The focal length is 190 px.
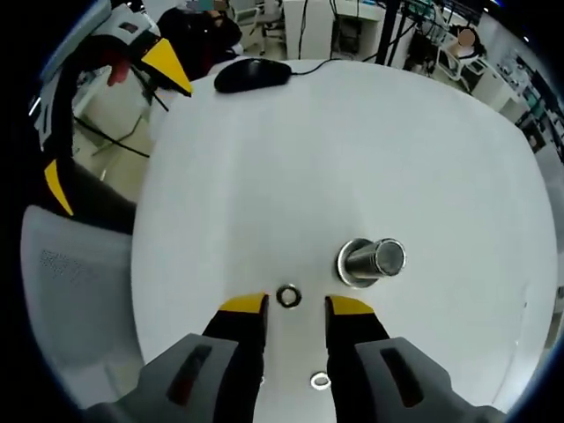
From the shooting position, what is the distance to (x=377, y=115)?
187 millimetres

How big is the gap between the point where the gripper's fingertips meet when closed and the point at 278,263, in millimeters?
33

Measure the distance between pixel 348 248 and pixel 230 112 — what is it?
206 mm

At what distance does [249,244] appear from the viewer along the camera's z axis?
151 mm

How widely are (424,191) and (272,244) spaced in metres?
0.159

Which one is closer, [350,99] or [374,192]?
[374,192]

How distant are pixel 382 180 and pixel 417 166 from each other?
53 mm

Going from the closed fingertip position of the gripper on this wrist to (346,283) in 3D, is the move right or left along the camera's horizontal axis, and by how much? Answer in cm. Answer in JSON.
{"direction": "right", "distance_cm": 3.7}

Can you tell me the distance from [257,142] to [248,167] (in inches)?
1.27

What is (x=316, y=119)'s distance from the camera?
188 mm

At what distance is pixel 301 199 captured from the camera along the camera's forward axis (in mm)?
160

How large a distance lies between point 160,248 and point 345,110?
0.836 ft

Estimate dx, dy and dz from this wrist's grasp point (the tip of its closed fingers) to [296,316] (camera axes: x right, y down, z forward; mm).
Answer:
(2, 16, 5)

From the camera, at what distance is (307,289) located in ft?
0.449

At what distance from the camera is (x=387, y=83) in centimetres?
21.0

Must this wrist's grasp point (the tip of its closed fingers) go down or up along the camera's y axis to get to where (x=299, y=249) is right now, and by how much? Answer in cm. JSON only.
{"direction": "up", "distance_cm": 3.5}

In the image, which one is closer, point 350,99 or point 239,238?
point 239,238

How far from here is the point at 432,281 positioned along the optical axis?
127 millimetres

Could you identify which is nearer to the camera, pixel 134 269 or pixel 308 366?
pixel 308 366

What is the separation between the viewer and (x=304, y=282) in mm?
139

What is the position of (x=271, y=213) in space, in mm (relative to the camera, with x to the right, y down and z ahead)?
(-14, -2, 157)

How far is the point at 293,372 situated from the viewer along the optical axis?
11.4 centimetres

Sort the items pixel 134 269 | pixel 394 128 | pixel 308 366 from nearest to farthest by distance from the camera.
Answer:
1. pixel 308 366
2. pixel 134 269
3. pixel 394 128

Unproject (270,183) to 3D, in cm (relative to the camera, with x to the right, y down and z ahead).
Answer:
(-1.6, -2.9, 16.6)

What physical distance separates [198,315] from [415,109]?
36.0cm

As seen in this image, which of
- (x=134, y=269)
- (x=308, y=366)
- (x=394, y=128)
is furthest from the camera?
(x=394, y=128)

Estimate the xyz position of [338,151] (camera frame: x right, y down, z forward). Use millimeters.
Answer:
(50, -64, 173)
